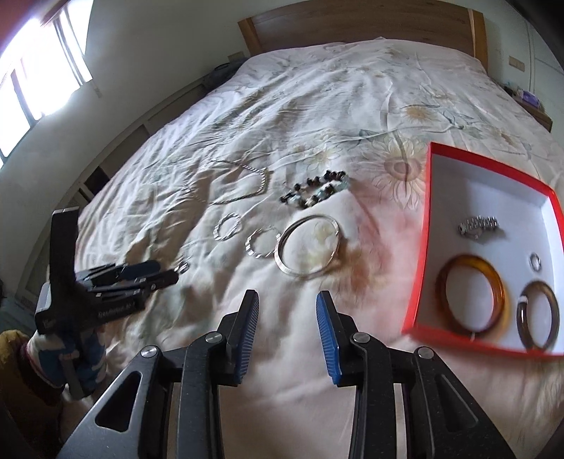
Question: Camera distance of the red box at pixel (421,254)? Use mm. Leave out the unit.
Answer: 141

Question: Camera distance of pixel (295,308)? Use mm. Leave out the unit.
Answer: 183

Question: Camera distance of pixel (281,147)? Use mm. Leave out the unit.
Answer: 329

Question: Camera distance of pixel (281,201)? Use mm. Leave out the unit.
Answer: 266

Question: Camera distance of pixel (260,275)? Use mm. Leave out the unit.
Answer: 214

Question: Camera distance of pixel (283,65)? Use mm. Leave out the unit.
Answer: 922

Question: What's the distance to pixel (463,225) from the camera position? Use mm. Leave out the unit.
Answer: 167

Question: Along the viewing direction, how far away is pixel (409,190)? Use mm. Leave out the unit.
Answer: 215

